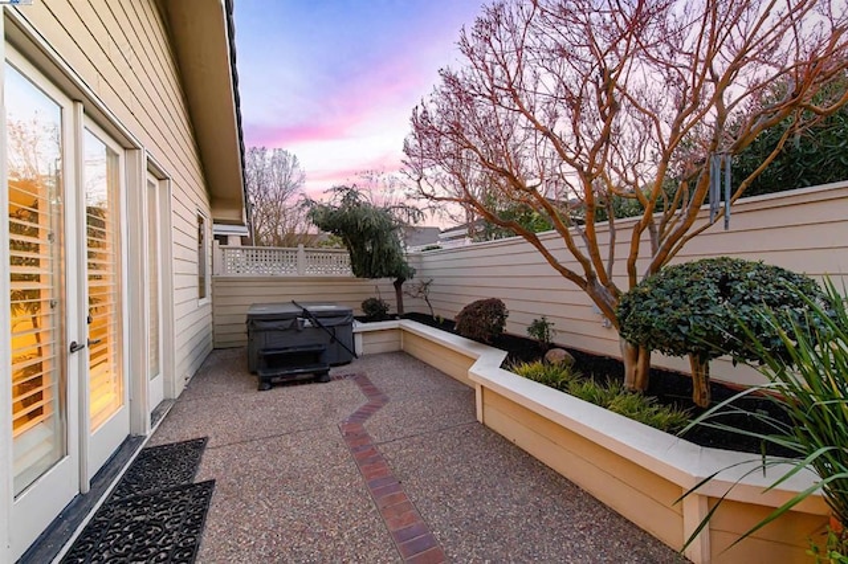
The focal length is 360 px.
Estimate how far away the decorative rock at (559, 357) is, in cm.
391.4
